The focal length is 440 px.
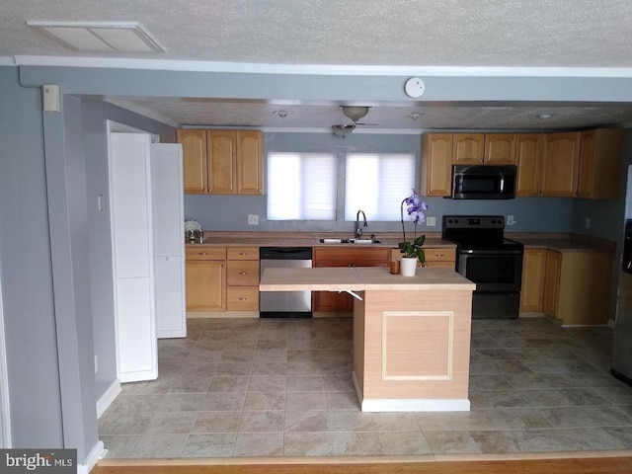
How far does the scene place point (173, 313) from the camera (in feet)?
14.6

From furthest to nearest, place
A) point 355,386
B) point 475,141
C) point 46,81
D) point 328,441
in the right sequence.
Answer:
point 475,141 > point 355,386 > point 328,441 > point 46,81

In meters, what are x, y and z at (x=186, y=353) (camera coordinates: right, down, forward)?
(-1.22, 1.09, 4.17)

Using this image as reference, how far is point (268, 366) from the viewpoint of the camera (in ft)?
12.7

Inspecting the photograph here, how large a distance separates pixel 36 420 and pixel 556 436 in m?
3.10

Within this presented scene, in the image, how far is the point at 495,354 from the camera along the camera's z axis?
13.6 ft

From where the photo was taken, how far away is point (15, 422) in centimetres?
244

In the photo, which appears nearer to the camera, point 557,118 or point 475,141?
point 557,118

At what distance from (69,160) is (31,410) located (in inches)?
54.6

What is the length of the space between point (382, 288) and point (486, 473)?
1.21m

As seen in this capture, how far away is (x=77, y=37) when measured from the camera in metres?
1.89

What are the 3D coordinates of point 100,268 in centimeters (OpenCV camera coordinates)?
(-155, 22, 319)

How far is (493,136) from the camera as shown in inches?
205

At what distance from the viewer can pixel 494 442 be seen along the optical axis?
2744 millimetres

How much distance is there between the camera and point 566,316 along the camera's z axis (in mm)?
4926

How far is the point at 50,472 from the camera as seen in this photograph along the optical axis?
7.71ft

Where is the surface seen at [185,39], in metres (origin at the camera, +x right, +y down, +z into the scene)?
(-0.56, -0.85, 1.91)

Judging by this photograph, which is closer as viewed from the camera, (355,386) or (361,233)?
(355,386)

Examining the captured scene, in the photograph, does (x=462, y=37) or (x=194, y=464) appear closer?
(x=462, y=37)

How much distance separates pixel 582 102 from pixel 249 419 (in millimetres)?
2803

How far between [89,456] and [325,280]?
5.59 ft

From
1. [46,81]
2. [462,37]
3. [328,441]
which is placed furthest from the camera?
[328,441]

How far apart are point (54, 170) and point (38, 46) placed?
0.58m
